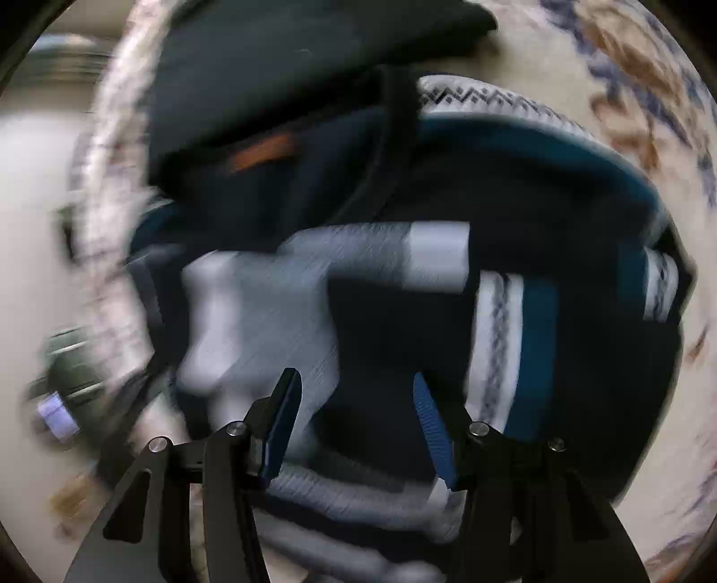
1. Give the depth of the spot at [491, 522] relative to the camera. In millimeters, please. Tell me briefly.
About 38 mm from the camera.
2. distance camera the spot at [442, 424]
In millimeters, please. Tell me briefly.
Approximately 75 mm.
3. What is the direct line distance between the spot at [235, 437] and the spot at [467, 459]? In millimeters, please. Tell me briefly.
Somewhere around 64 mm.
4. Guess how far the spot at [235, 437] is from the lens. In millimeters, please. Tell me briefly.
Roughly 66 mm.
